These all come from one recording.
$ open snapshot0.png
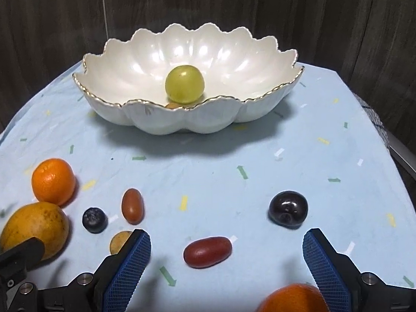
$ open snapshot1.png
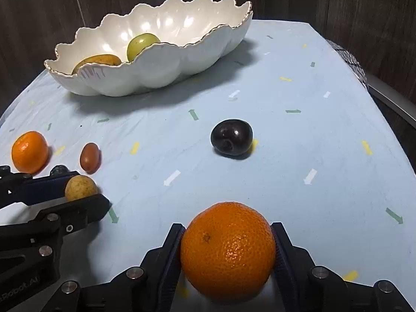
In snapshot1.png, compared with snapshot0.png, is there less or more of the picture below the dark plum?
more

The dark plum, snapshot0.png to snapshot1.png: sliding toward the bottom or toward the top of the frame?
toward the top

